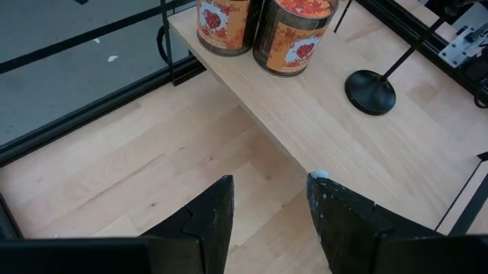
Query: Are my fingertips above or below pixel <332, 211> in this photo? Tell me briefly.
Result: In the photo, the fingertips are above pixel <332, 211>.
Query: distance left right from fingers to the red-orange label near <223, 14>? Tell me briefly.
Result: About 3.5 centimeters to the left, I think.
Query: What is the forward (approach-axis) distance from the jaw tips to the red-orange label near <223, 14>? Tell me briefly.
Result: 19.4 centimeters.
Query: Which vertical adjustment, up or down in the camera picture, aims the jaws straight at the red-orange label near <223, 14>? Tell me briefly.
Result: Up from the camera's view.
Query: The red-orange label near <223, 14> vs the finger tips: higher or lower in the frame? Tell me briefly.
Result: The red-orange label near <223, 14> is higher in the frame.
